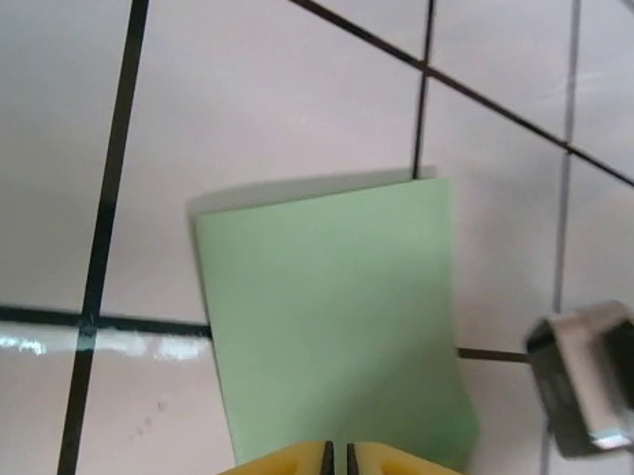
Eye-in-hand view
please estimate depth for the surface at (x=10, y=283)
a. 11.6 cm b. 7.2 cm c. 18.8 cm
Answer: a
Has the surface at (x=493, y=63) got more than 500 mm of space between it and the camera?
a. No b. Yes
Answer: a
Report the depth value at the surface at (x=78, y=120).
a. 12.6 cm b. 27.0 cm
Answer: a
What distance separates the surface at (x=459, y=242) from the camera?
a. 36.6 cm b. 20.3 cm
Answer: b
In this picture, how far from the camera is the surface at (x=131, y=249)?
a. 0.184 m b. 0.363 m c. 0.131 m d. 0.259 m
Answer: c
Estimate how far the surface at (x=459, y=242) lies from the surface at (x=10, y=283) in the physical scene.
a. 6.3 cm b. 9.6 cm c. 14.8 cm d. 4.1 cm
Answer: c
